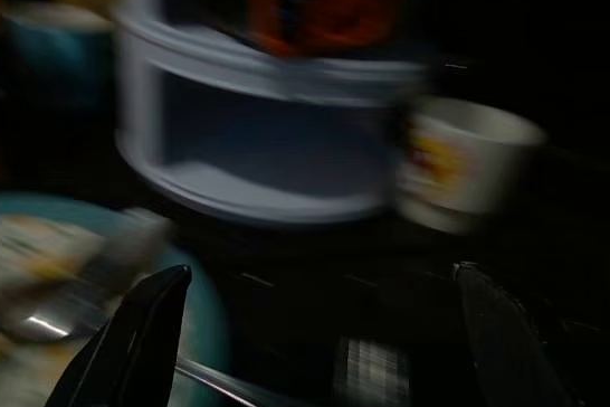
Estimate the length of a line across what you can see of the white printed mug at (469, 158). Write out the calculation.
Real span ≈ 10.6 cm
Edge pixels: (450, 233), (484, 105)
Span in pixels = √((484 − 450)² + (233 − 105)²) = 132 px
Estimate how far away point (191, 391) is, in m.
0.171
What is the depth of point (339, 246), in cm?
31.3
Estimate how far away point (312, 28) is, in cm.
25.9
